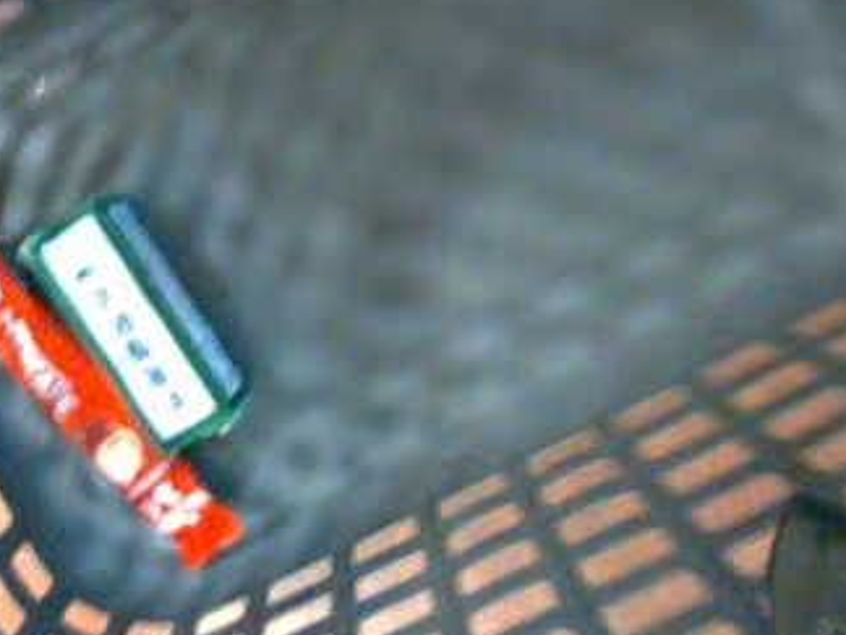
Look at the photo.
(1) For alignment with the small green carton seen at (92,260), would you move the gripper left or right?
Solution: left
(2) What distance along the pointing axis separates the jaws from the red packet? (in inches) Just the number.
Solution: 7.7
(3) gripper has to go left to reach the red packet?
Solution: yes
(4) How much more forward travel do the fingers need to be level with the small green carton? (in inches) Just the number.
Solution: 7.8
